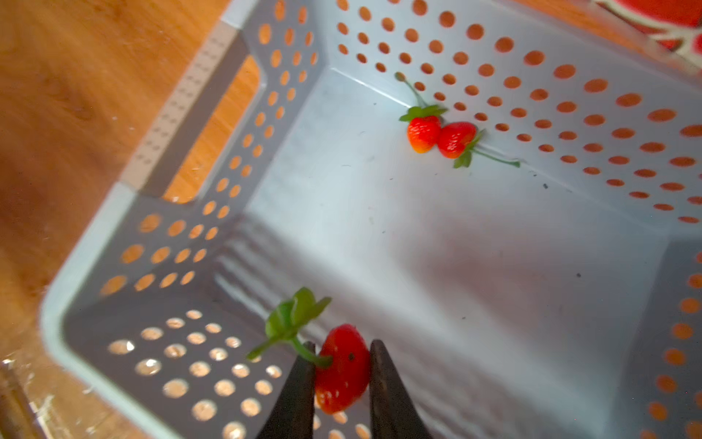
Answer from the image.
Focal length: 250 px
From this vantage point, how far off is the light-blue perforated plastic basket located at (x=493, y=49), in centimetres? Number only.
12.4
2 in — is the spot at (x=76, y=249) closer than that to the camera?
no
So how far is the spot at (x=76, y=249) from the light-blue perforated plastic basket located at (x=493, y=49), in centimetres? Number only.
20.8
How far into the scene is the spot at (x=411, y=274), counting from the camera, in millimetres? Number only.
171
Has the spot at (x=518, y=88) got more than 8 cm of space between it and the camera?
yes
